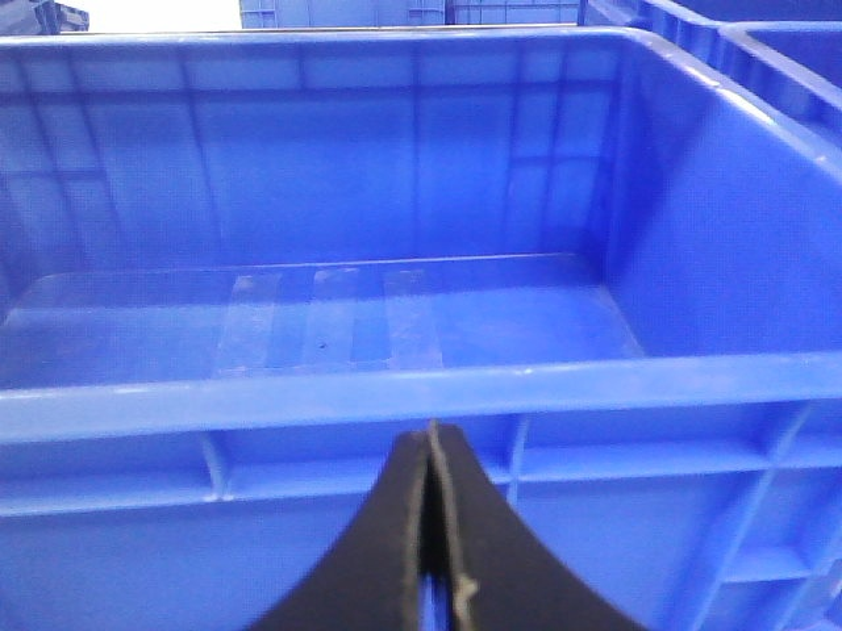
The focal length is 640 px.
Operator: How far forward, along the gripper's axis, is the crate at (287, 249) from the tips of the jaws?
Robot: 13.3 in.
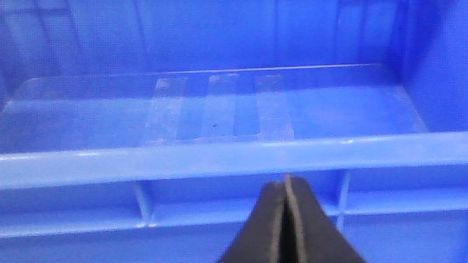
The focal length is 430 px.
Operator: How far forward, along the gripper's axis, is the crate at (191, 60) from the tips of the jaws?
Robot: 13.3 in.
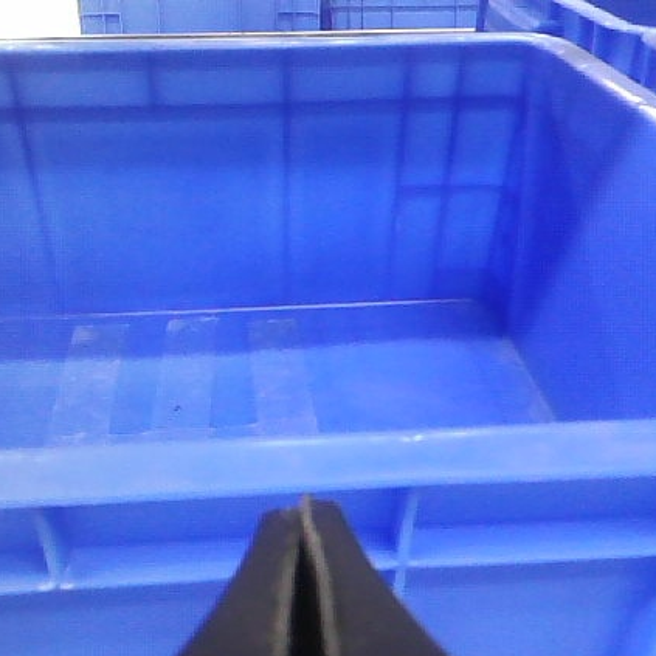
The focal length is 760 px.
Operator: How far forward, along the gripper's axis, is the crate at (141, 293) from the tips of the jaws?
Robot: 13.4 in.
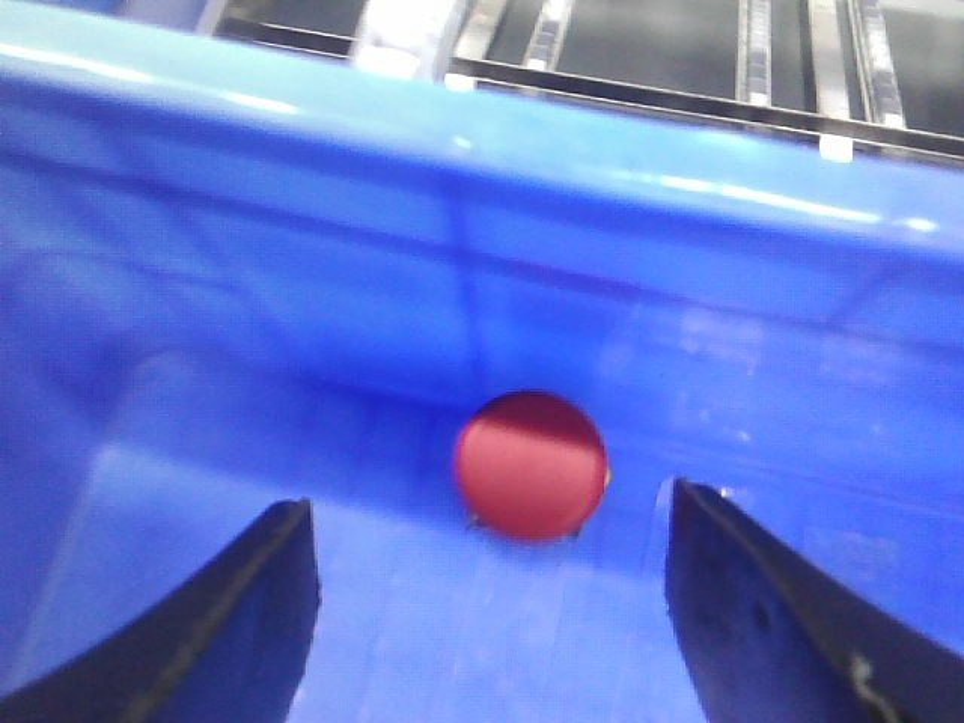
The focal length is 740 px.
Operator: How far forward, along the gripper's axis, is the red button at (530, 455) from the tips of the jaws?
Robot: 2.4 in.
